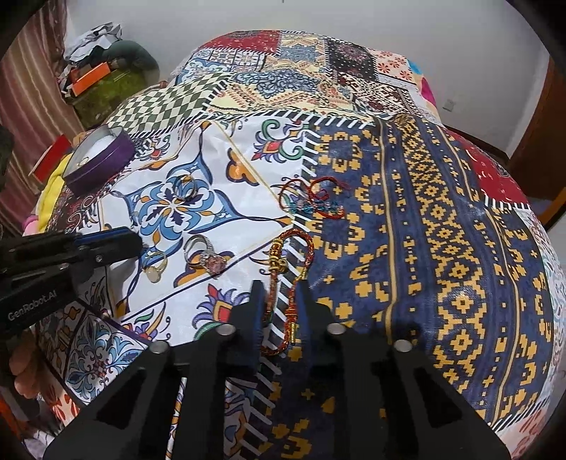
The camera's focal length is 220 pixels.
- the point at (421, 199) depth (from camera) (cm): 12.5
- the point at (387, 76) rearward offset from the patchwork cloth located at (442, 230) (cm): 33.2
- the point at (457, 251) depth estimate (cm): 8.3
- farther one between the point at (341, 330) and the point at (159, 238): point at (159, 238)
